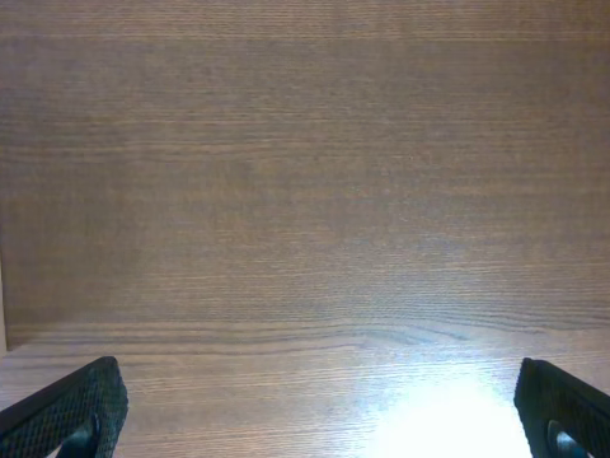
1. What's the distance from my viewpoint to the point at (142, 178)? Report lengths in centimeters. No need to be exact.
35 cm
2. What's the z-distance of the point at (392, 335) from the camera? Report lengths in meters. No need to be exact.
0.37 m
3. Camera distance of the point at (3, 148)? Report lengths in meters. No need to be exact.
0.35 m
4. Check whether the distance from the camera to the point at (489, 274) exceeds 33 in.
No
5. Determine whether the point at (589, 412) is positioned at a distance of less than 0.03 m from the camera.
No
